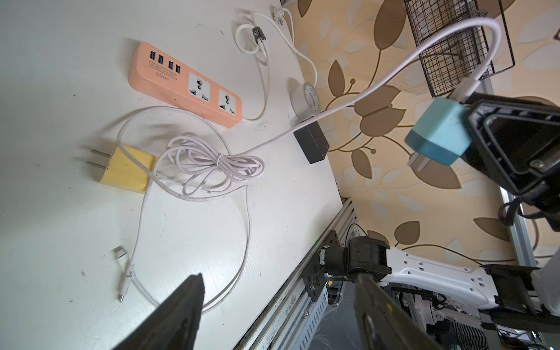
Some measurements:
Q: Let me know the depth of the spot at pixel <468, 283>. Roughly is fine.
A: Approximately 365 millimetres
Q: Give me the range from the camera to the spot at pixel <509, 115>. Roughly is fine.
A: Approximately 159 millimetres
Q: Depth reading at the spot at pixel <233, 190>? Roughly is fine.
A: Approximately 335 millimetres
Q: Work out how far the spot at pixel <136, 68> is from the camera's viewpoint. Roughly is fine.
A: Approximately 232 millimetres
